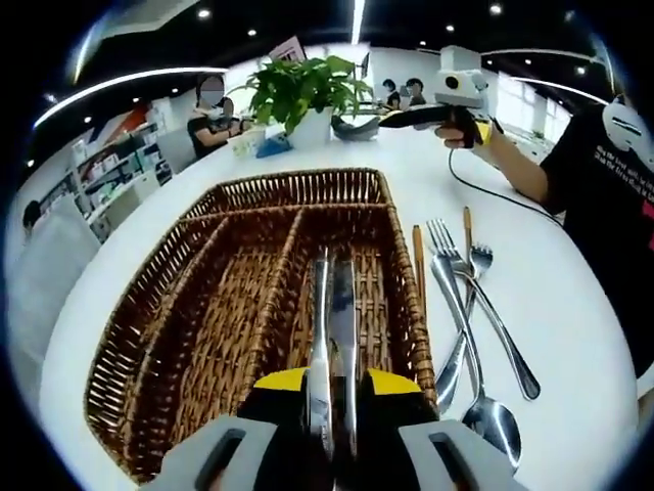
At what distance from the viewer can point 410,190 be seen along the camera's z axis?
31.9cm

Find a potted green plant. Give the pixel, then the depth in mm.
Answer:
(307, 87), 407 mm

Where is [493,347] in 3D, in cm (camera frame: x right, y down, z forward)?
(11.9, 6.3, 12.7)

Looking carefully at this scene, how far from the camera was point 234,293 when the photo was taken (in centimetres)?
18.0

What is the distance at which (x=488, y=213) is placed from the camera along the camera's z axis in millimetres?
265

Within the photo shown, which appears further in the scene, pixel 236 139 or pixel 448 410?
pixel 236 139

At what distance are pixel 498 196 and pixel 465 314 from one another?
1.010 ft

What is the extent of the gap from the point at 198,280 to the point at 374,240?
16.9cm

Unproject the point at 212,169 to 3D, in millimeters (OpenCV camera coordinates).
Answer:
(-437, -334, 595)

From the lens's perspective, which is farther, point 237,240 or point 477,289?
point 237,240

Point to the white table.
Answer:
(552,266)

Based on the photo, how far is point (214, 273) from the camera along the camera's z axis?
18.2cm

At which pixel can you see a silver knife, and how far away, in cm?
[336, 307], 14.2 cm

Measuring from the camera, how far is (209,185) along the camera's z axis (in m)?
0.451

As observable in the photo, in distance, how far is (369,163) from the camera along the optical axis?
42.8 centimetres

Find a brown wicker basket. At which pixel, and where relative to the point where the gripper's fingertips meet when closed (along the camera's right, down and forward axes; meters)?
(204,307), offset (-0.118, -0.013, 0.040)

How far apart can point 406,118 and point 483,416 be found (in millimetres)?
368

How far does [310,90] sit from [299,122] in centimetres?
9.9

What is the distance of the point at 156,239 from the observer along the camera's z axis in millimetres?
295

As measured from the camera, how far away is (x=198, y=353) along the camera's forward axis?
0.136 metres

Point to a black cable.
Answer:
(500,195)

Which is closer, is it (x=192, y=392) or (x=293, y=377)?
(x=293, y=377)
